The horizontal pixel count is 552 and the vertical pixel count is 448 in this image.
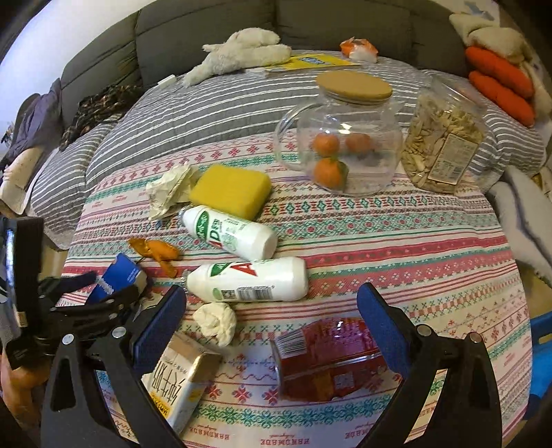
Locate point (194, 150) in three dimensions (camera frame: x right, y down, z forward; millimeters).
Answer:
(-129, -132, 325)

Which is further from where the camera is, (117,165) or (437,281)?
(117,165)

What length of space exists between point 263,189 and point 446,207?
0.816 ft

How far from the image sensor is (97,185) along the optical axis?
0.35 m

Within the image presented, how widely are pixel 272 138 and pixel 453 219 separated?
0.30m

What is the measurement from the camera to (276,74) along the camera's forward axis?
0.34 m

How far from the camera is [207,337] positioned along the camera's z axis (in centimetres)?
17.9

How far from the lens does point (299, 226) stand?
23.1 centimetres

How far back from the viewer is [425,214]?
0.710 ft

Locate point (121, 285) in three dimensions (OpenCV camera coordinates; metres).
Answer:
(-0.167, 0.064, 0.188)

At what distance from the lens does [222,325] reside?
0.17 meters

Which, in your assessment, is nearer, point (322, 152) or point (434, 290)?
point (434, 290)

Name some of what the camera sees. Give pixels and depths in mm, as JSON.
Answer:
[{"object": "tissue ball", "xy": [216, 321], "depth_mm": 169}, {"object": "grey striped quilt", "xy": [207, 103], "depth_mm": 332}, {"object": "beige carton", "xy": [183, 379], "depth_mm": 127}, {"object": "yellow sponge", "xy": [231, 190], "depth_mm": 234}, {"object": "orange peel", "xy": [159, 253], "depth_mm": 220}, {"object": "red plastic jar", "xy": [328, 358], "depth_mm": 126}]

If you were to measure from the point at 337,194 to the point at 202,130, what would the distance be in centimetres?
25.5

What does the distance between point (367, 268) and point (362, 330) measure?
78 millimetres

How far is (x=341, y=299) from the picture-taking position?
0.596 ft

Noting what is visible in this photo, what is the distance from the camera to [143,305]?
20.1 centimetres

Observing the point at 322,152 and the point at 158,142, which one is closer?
the point at 322,152
